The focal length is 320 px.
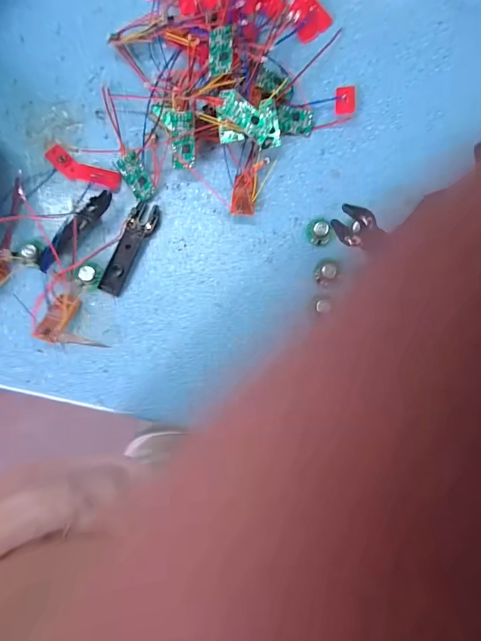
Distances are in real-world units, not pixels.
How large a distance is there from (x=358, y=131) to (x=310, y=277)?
155mm

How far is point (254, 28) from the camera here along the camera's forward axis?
0.30 meters

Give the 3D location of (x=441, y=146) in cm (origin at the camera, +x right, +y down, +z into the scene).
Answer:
(18.9, -16.4, 29.6)

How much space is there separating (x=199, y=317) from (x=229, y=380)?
2.51 inches

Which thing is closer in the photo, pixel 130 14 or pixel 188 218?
pixel 188 218

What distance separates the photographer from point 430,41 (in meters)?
0.32

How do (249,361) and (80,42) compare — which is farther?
(80,42)

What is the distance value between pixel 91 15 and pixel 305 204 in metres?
0.31

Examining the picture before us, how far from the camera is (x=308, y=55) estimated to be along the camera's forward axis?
0.32 metres

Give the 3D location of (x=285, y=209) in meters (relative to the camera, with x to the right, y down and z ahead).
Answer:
(0.043, -0.106, 0.301)

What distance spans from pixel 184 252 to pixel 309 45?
249 millimetres

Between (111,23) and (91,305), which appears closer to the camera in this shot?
(91,305)

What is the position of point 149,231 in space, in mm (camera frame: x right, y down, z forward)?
(-86, -85, 300)

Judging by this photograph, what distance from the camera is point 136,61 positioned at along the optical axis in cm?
32.5

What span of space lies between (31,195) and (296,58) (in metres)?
0.30

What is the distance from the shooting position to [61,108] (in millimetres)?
322

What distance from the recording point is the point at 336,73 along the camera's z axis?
0.32m

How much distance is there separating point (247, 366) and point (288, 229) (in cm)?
13.4

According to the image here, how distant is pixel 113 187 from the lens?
0.993 ft

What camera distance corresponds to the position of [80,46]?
1.079 feet

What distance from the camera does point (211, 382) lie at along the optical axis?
278mm
